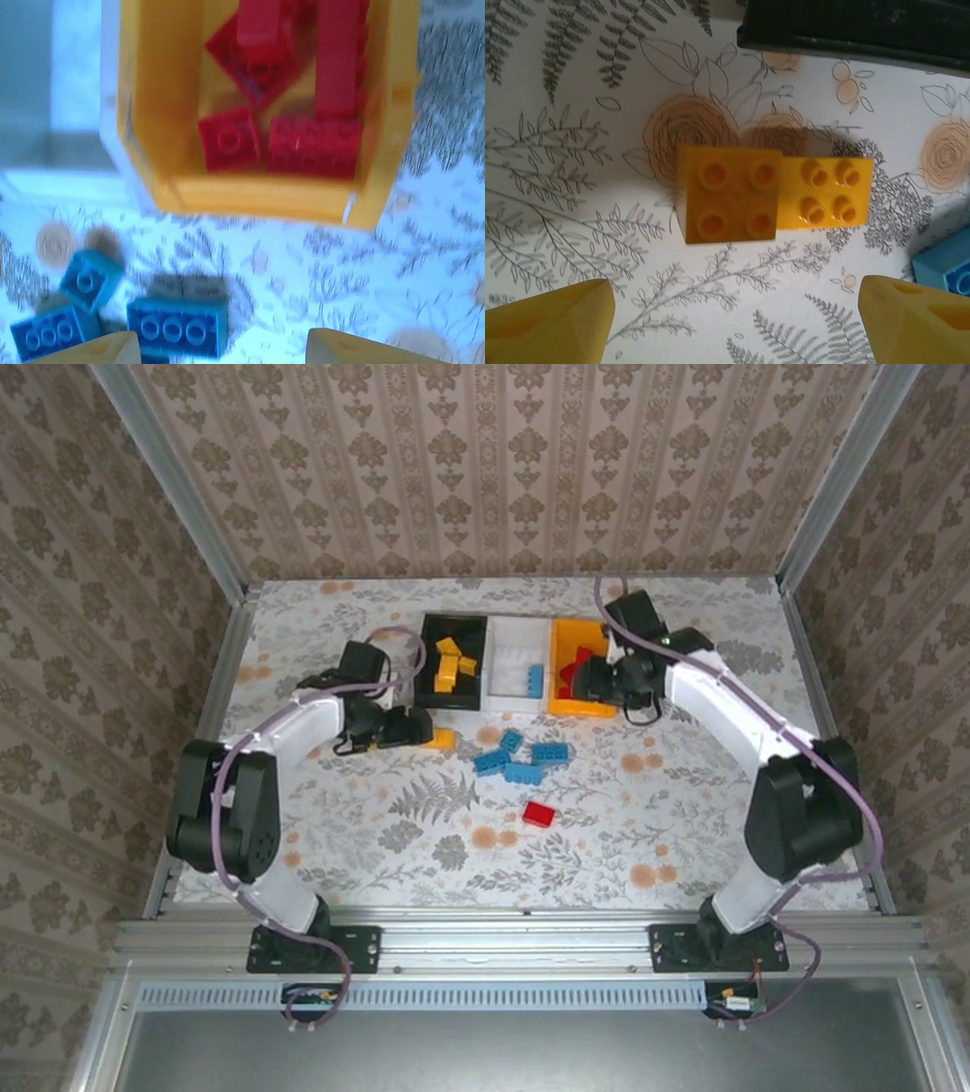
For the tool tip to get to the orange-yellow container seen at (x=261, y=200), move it 0.02 m to the right, 0.00 m up and 0.10 m forward.
